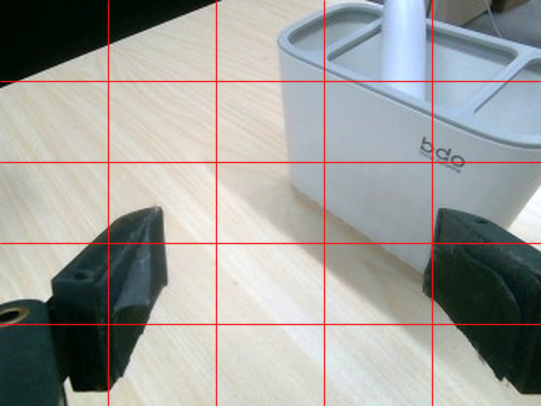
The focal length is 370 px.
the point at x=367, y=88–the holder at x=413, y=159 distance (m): 0.039
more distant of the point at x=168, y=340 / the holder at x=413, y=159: point at x=168, y=340
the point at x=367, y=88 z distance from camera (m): 0.166
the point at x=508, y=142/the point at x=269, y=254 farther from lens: point at x=269, y=254
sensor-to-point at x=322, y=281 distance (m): 0.229
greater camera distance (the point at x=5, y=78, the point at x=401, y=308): point at x=5, y=78
